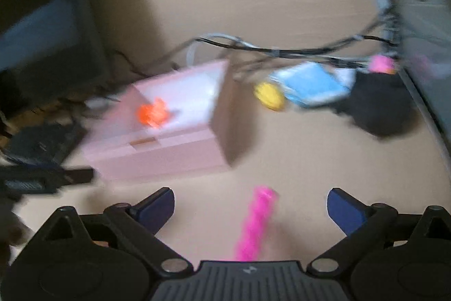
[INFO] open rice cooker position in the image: Not in view
